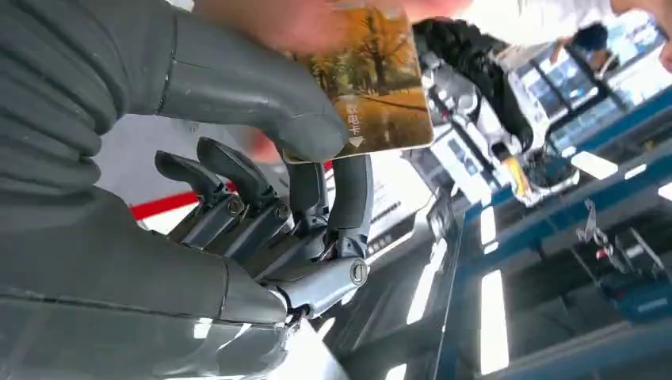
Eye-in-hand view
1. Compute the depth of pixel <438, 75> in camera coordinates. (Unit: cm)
Around 156.1 cm.
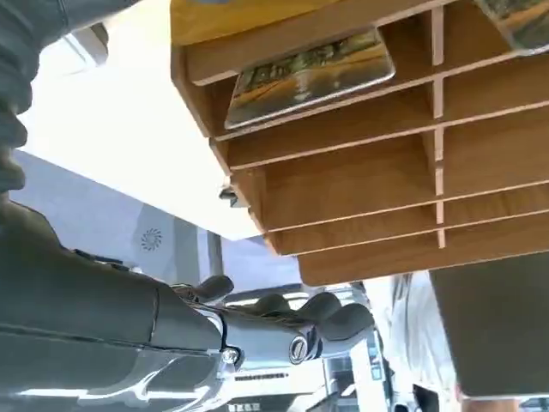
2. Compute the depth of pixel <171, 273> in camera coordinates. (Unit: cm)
Around 138.0 cm.
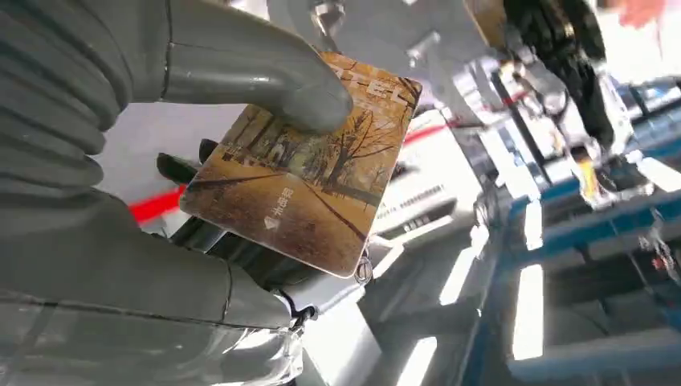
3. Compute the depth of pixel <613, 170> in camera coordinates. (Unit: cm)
Around 175.6 cm.
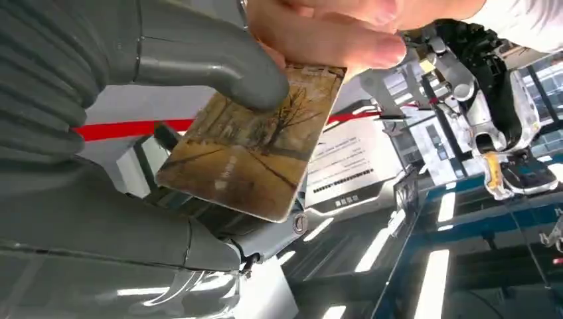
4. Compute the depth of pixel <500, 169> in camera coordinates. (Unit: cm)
Around 148.0 cm.
